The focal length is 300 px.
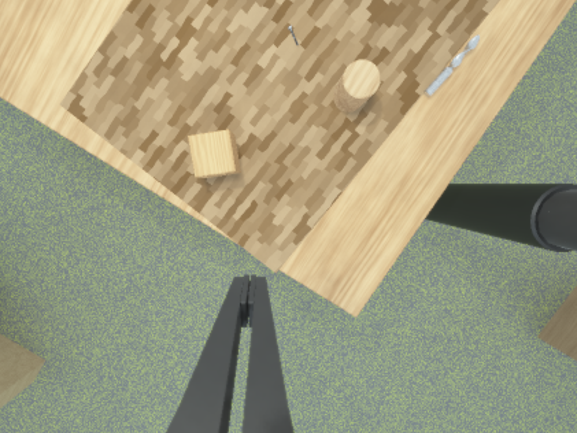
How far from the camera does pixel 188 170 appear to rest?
1.320 feet

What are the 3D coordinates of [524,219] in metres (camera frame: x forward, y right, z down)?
(0.414, 0.313, 0.005)

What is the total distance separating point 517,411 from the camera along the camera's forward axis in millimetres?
1363

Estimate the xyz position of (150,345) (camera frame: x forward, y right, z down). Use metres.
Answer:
(1.289, -0.605, 0.565)

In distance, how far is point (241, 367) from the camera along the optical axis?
1310 mm

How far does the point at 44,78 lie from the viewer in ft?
1.263

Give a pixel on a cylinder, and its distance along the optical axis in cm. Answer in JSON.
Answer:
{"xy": [357, 85], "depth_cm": 33.3}

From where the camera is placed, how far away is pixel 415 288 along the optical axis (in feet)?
4.235

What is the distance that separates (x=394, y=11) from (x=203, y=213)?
358mm

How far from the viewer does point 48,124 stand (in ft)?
1.284

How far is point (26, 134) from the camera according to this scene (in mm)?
1182

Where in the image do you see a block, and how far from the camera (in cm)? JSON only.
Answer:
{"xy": [214, 154], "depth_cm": 35.3}

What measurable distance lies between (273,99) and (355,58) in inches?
4.64

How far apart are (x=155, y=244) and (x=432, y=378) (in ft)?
4.346

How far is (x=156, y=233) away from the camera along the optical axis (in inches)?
48.74

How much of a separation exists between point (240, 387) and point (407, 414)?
0.749 meters
